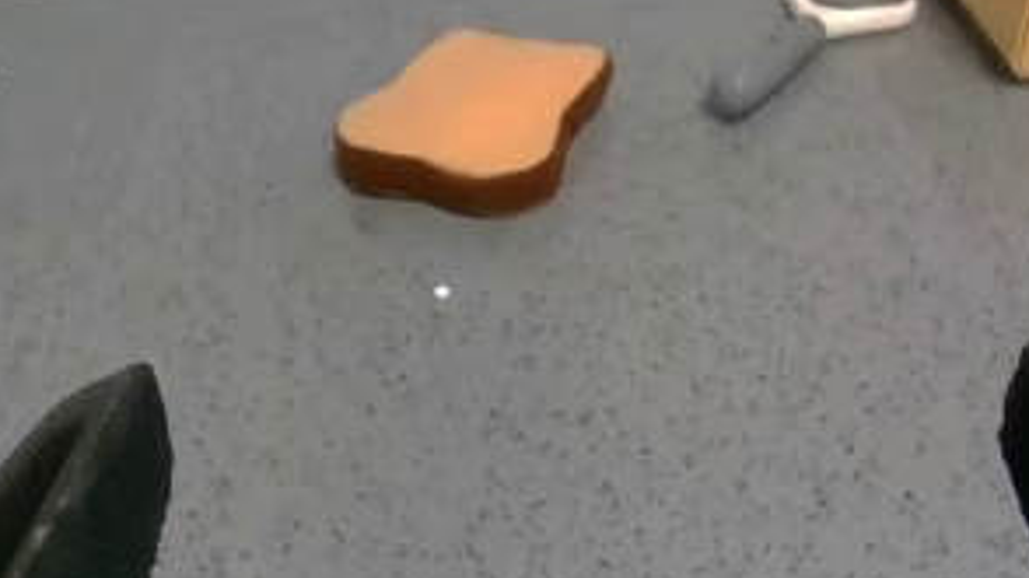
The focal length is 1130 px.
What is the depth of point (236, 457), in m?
0.368
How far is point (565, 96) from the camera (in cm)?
47.8
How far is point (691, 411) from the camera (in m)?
0.372
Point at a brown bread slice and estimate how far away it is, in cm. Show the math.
Position in the image: (453, 134)
Endpoints: (347, 106), (573, 135)
Size in the image = √((573 - 347)² + (135 - 106)²) = 228 px
Real size ≈ 9.6 cm
Depth = focal length · real size / size in the image = 1130 · 9.6 / 228 = 47.6 cm
